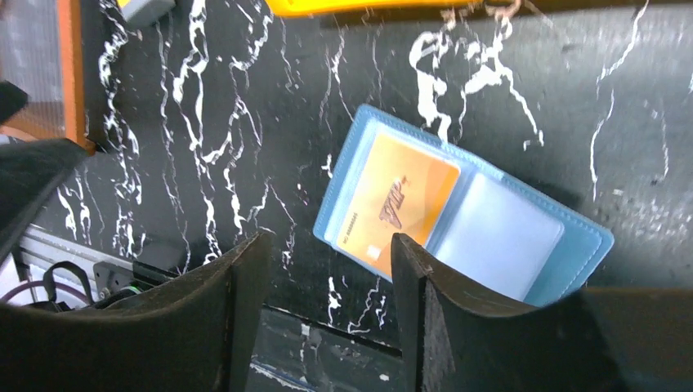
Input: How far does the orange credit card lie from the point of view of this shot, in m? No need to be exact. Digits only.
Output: 0.21
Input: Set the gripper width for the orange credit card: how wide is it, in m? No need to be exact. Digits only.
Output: 0.05
